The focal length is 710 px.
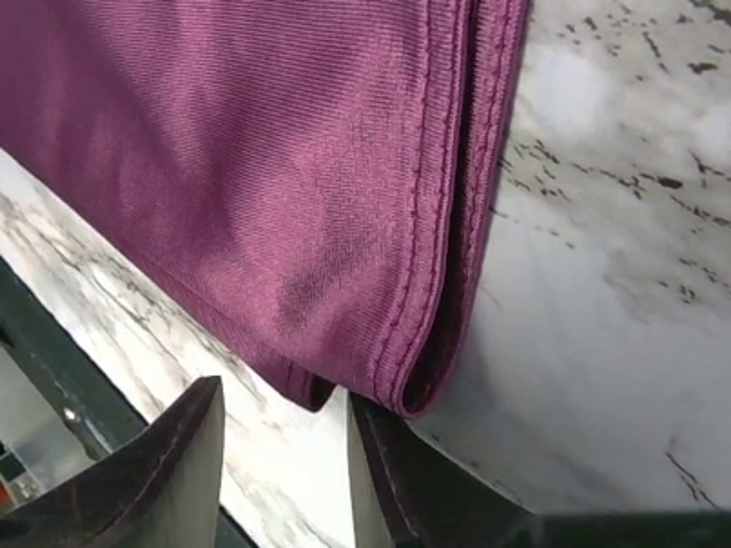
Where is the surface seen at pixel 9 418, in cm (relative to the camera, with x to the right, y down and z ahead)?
(-33.6, 13.6, 64.4)

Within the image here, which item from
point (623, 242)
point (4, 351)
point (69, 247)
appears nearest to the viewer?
point (623, 242)

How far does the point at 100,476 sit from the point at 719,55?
8.6cm

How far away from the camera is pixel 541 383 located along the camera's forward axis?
112 millimetres

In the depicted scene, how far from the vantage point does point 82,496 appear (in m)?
0.083

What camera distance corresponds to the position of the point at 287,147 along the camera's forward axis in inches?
4.55

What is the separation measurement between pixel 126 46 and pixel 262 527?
0.606 feet

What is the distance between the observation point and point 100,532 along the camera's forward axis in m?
0.070

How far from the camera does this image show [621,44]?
77mm

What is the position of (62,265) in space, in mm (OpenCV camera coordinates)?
(-117, -3, 268)

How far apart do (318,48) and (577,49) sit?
0.038 m

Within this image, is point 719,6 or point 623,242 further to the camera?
point 623,242

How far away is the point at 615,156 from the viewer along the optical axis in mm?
84

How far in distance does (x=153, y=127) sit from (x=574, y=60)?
0.087 metres

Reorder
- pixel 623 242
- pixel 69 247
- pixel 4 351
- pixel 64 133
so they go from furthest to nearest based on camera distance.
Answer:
pixel 4 351
pixel 69 247
pixel 64 133
pixel 623 242

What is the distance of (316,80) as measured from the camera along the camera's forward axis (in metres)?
0.106

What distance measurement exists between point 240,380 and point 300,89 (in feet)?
0.363

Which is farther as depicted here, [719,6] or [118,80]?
[118,80]

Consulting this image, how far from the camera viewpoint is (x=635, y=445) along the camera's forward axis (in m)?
0.105

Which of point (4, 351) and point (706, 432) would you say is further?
point (4, 351)

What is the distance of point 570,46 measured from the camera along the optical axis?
0.081 metres

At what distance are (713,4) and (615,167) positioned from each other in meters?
0.021

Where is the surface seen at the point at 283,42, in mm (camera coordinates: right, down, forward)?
(-12, -35, 107)
